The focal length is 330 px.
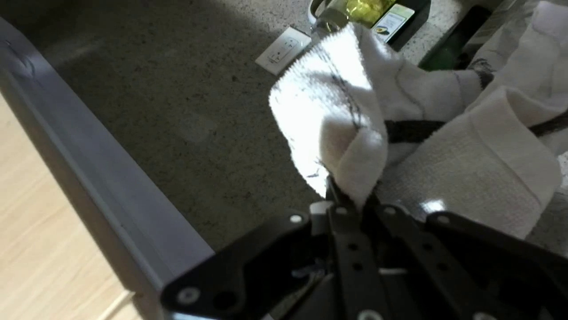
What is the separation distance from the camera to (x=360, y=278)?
83mm

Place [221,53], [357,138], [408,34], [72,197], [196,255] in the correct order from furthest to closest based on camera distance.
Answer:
[221,53]
[408,34]
[196,255]
[72,197]
[357,138]

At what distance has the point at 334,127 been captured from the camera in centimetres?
15.1

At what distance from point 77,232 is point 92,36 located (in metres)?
0.812

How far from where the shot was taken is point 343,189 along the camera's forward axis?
14.6cm

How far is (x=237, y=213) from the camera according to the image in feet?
1.819

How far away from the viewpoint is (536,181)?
0.155m

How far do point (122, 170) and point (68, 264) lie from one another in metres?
0.414

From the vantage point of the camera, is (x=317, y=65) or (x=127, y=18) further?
(x=127, y=18)

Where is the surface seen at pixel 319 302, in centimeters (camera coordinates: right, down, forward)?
(0.9, 3.7, 8.4)

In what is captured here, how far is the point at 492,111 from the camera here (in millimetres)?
162

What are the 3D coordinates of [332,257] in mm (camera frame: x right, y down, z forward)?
(14, 29, 97)

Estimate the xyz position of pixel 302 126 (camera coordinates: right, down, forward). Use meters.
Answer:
(0.008, -0.017, 0.158)

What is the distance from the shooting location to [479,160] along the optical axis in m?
0.159

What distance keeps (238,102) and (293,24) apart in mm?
223

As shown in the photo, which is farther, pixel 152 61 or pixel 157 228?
pixel 152 61

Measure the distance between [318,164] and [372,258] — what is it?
0.072 metres

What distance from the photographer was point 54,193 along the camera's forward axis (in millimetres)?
307

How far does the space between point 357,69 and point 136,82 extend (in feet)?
2.413

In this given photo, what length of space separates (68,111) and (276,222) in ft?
2.721

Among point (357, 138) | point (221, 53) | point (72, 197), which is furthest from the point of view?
point (221, 53)

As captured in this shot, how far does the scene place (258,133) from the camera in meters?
0.616

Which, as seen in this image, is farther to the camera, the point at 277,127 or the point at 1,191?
the point at 277,127
